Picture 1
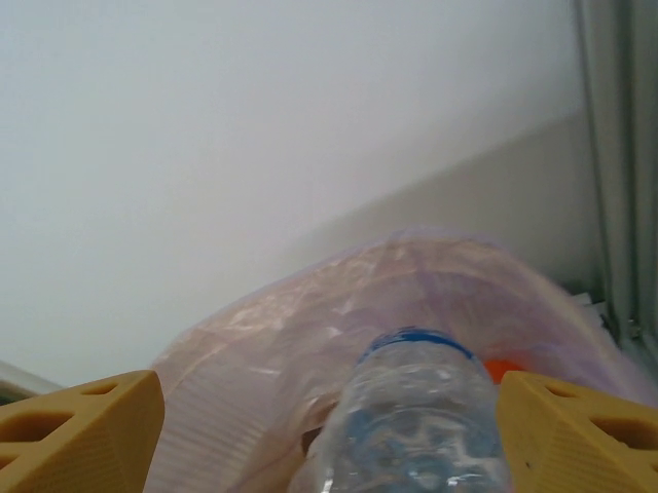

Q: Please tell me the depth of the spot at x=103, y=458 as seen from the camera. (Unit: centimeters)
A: 7.2
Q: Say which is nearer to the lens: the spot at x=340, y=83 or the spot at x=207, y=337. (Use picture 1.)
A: spot at x=207, y=337
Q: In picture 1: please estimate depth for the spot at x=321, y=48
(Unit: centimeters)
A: 30.4
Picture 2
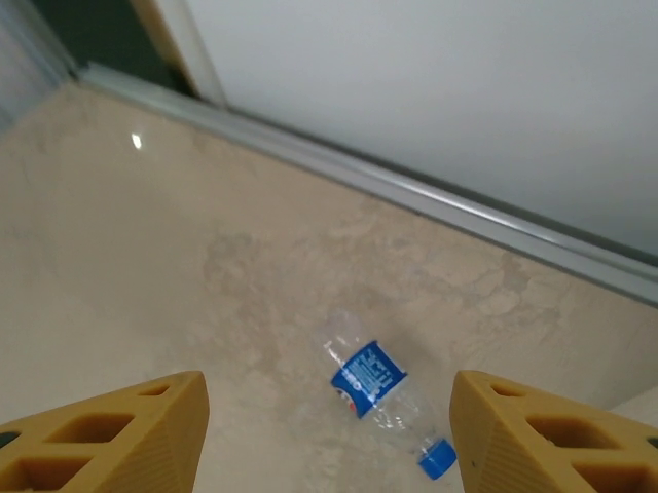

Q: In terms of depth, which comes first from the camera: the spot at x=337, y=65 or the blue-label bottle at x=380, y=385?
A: blue-label bottle at x=380, y=385
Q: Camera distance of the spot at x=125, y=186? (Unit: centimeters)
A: 56.0
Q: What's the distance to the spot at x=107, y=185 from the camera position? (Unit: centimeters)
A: 56.6
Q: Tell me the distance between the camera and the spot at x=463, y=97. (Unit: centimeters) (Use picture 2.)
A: 44.0
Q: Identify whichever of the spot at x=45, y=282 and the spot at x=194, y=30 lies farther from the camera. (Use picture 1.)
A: spot at x=45, y=282
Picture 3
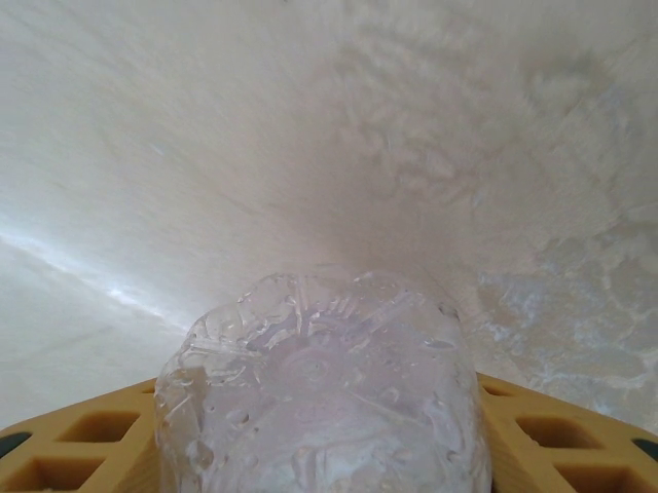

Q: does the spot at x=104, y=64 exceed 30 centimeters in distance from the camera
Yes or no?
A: No.
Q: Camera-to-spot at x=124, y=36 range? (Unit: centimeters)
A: 13.8
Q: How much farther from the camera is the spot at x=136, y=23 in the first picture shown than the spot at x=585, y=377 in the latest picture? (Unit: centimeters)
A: 12.1
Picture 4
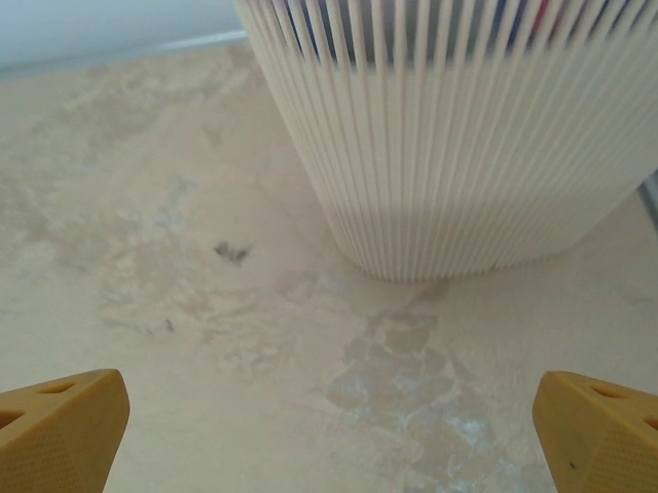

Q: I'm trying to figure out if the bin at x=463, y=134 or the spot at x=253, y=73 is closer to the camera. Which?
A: bin at x=463, y=134
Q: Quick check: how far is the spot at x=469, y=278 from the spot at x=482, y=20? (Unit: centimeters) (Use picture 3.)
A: 9.4
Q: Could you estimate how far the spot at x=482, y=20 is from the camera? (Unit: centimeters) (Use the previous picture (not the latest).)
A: 13.9
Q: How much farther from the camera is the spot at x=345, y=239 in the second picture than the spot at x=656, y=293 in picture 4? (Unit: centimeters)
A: 20.4
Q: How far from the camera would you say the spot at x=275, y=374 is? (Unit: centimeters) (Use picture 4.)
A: 28.1
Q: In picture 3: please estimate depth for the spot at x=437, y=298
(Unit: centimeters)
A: 16.2
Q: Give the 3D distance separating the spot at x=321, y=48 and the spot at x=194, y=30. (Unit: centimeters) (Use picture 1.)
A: 9.4
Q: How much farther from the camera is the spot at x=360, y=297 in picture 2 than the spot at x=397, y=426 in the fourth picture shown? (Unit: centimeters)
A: 18.0
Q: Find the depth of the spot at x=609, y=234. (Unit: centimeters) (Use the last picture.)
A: 29.2
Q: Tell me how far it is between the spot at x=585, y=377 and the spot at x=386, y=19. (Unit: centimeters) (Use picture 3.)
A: 16.5
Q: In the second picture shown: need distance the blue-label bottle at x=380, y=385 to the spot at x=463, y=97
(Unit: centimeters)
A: 31.5
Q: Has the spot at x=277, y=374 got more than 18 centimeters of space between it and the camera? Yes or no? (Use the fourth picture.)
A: Yes.
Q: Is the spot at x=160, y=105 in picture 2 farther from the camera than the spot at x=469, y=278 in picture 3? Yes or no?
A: Yes.
